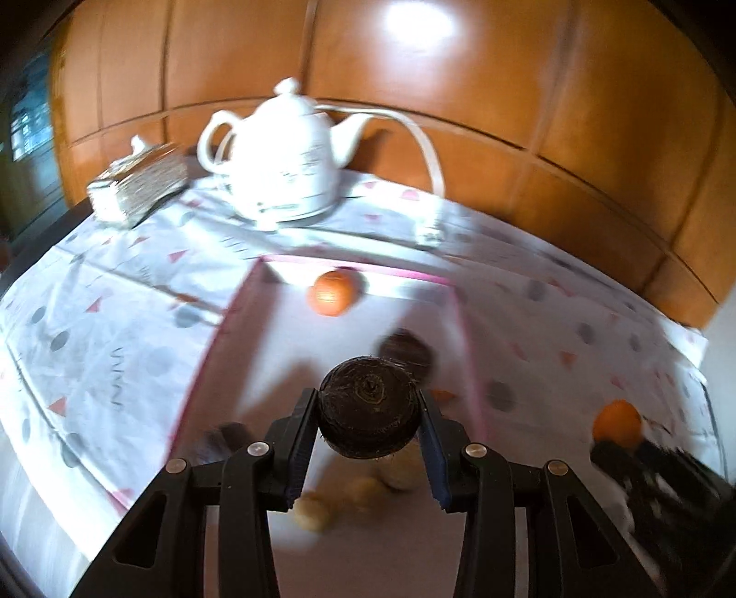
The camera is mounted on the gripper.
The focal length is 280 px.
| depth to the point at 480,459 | 0.07 m. |
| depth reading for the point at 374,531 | 0.13 m. |
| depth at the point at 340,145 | 0.31 m. |
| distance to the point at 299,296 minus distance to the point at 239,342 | 0.05 m. |
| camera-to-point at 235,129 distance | 0.28 m. |
